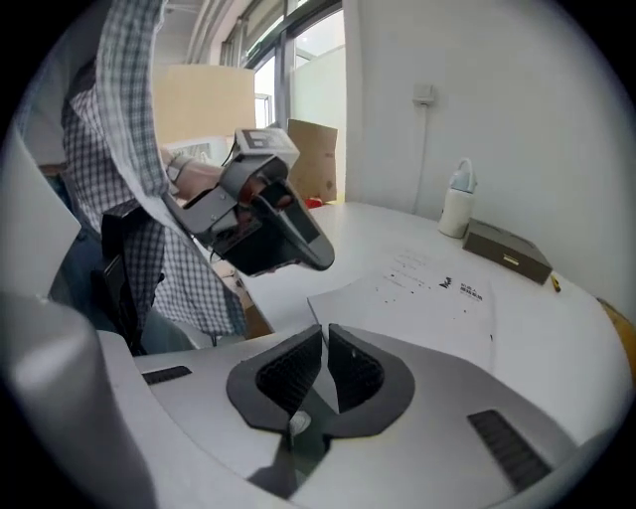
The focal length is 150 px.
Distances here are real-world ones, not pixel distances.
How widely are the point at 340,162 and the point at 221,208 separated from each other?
3.005 feet

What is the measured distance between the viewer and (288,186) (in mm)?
146

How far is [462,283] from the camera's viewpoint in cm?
18.7

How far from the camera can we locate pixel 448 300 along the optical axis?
0.532 feet

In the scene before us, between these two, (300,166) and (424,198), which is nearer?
(424,198)

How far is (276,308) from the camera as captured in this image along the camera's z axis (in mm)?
180

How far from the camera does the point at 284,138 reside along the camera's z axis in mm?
156

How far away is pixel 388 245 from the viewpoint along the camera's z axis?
315 mm

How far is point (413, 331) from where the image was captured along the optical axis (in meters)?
0.138

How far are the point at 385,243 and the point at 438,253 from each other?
0.396 feet

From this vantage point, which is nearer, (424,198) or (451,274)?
(451,274)

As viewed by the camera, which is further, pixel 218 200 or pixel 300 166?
pixel 300 166

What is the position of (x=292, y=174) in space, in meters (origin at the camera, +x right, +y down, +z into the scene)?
(-0.143, -0.359, 0.629)

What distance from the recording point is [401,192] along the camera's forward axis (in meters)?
0.598

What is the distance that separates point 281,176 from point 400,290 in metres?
0.206

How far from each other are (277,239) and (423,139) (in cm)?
67.8

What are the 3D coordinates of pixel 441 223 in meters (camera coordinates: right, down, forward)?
(0.343, -0.088, 0.369)
